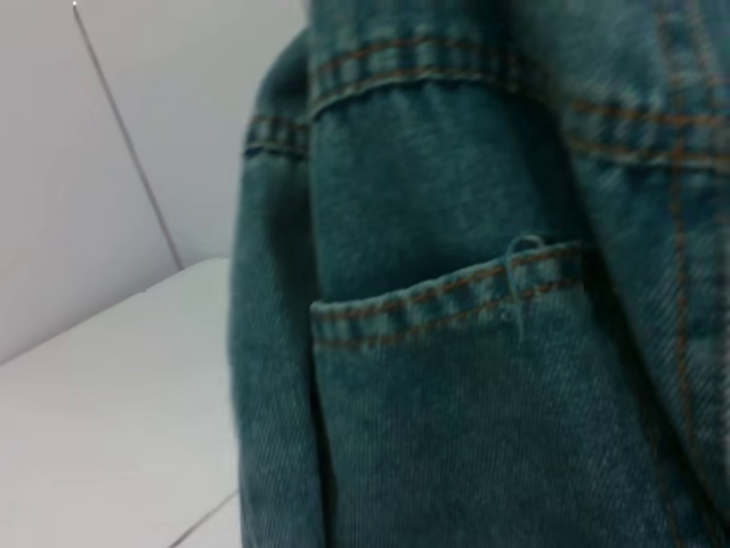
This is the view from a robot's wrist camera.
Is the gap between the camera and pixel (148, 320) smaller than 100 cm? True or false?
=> True.
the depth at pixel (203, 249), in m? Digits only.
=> 1.030
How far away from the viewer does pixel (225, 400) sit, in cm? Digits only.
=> 54.4
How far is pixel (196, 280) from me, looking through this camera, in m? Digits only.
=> 0.970
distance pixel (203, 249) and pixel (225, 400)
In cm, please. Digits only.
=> 52.0
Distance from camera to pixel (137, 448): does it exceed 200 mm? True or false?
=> True.
